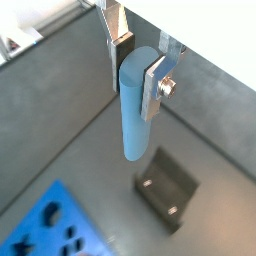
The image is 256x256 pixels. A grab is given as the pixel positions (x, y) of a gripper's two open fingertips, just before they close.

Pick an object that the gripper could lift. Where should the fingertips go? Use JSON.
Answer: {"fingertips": [[146, 215], [159, 194]]}

